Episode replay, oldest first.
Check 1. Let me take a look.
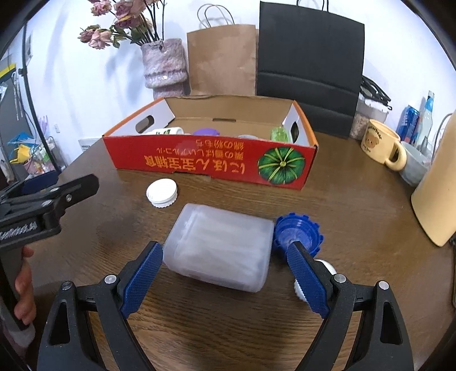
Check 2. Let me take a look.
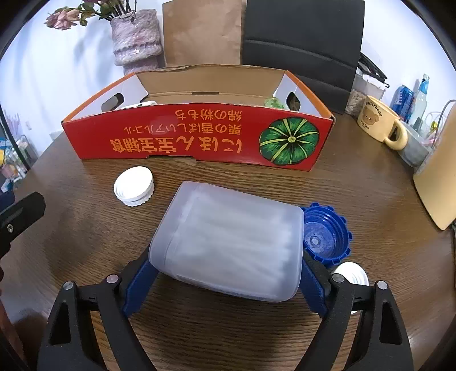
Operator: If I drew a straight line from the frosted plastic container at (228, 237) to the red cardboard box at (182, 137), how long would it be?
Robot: 0.114 m
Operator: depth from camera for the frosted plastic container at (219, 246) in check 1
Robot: 0.132 m
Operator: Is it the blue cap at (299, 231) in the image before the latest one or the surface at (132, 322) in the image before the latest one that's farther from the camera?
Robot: The blue cap at (299, 231) in the image before the latest one
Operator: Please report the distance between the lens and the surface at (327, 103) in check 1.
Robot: 0.321 m
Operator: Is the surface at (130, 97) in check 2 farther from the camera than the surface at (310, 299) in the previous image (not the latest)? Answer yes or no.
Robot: Yes
